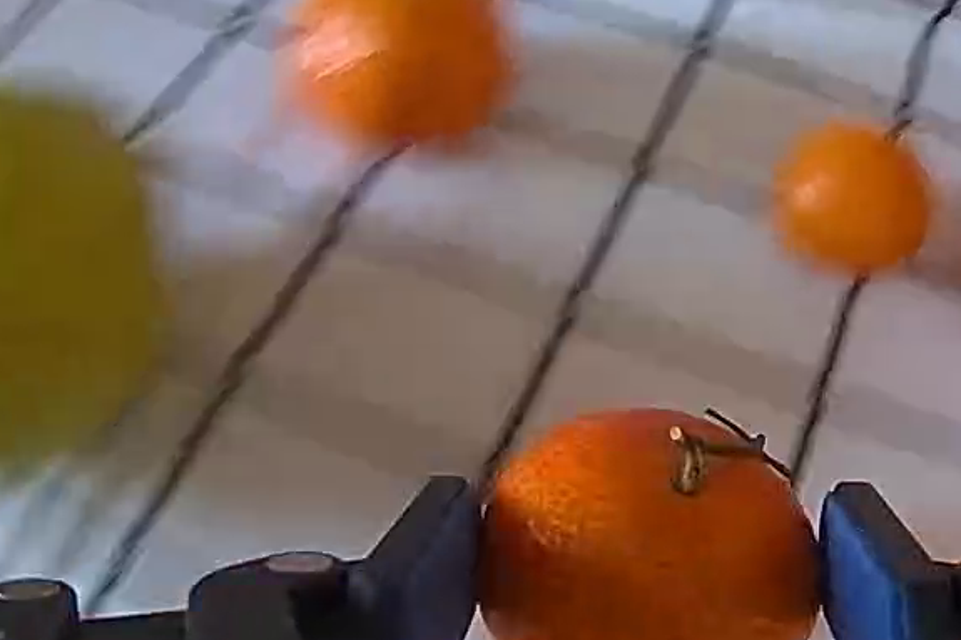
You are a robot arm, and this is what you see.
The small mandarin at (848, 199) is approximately 3.0cm in width.
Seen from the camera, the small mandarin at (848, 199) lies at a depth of 22.8cm.
